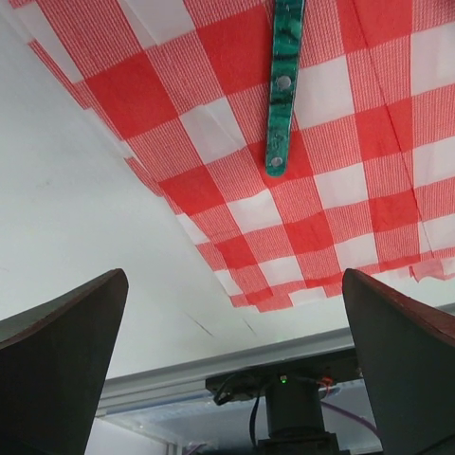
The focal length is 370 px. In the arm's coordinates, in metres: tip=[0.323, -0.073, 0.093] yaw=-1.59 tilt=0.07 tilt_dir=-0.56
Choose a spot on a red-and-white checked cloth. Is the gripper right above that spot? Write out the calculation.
Red-and-white checked cloth: pixel (412, 172)
Going straight down, the gripper lands at: (228, 160)
Error right in the picture ≈ 0.106 m
Error up in the picture ≈ -0.012 m
Picture right, in the arm's axes = (cos(yaw), sin(yaw)) = (cos(-1.59), sin(-1.59)) = (-0.019, -1.000)
Picture up, in the arm's axes = (-sin(yaw), cos(yaw)) = (1.000, -0.019)
Move = error right × picture right + error up × picture up = 0.106 × (-0.019, -1.000) + (-0.012) × (1.000, -0.019) = (-0.014, -0.106) m
Target = tip + move = (0.323, -0.073) + (-0.014, -0.106) = (0.309, -0.179) m
Length of the move = √((-0.014)² + (-0.106)²) = 0.107 m
Lined up (within 0.02 m)? 0.107 ≥ 0.02, so no
